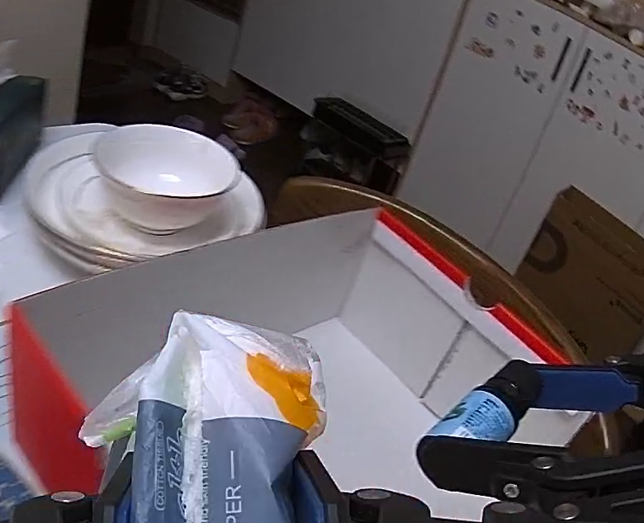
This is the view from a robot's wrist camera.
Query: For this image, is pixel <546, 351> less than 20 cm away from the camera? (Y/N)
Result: N
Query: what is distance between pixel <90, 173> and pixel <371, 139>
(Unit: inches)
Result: My estimate is 67.6 in.
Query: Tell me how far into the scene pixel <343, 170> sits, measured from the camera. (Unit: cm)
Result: Depth: 239.1 cm.
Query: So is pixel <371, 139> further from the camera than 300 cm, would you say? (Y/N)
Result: N
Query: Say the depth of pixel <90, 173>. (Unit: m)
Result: 0.510 m, roughly.
